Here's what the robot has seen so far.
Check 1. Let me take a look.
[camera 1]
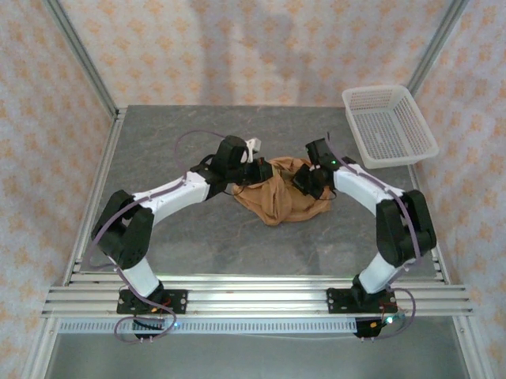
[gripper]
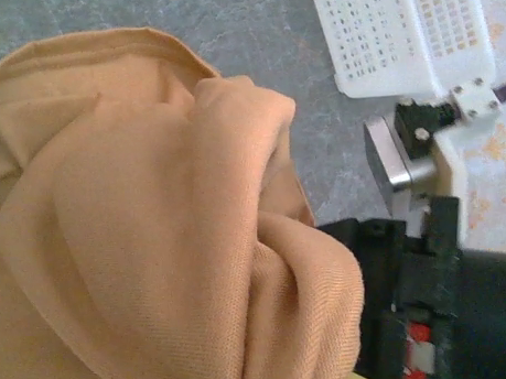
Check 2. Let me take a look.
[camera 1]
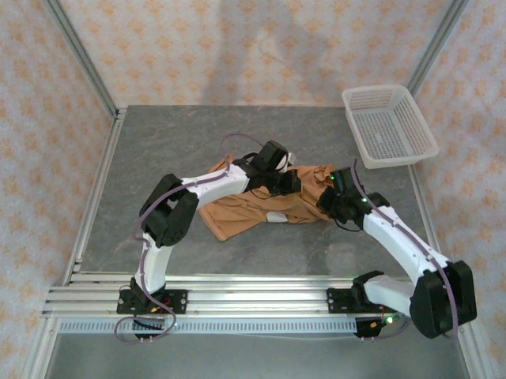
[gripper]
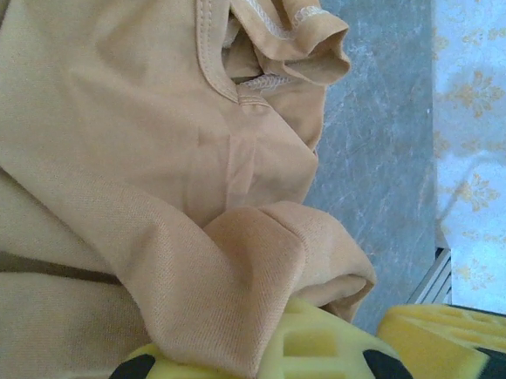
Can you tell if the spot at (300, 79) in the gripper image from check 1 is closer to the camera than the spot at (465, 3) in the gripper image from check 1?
Yes.

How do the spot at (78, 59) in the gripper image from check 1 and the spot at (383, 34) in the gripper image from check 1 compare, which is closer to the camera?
The spot at (78, 59) in the gripper image from check 1.

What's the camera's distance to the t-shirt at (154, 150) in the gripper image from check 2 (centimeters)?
14.1cm.

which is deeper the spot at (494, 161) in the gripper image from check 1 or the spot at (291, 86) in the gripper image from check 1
The spot at (494, 161) in the gripper image from check 1.

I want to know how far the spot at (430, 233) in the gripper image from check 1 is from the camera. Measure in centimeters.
14.5cm.

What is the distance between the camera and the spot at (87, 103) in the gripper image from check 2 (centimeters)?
12.4cm.

